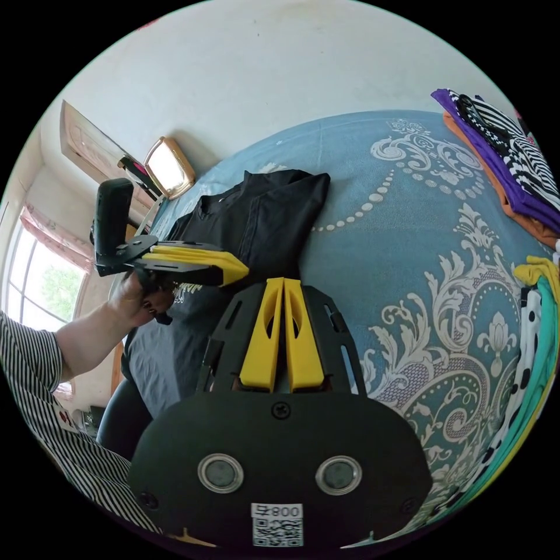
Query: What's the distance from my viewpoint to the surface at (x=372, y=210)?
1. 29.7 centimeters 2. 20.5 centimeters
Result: 2.
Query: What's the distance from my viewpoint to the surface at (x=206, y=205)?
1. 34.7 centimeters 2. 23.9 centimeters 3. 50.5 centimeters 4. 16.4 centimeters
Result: 3.
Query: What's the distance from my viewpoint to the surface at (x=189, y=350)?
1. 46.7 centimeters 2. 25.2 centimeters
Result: 2.
